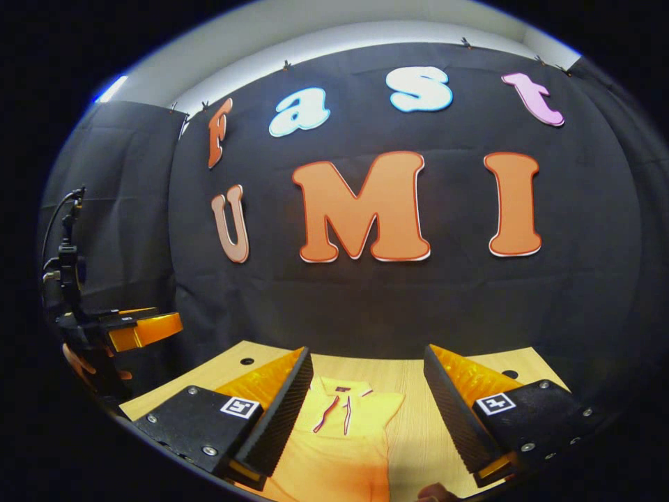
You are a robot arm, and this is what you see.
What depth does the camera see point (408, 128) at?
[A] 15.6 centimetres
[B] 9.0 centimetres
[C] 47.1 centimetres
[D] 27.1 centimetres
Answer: C
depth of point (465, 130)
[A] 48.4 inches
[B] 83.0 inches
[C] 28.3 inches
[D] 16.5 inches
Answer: D
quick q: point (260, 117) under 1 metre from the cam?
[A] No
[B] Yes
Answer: B
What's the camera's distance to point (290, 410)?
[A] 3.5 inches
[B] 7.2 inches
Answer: A
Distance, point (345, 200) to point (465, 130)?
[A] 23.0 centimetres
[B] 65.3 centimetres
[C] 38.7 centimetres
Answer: C
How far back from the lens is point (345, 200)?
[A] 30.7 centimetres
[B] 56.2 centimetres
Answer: B
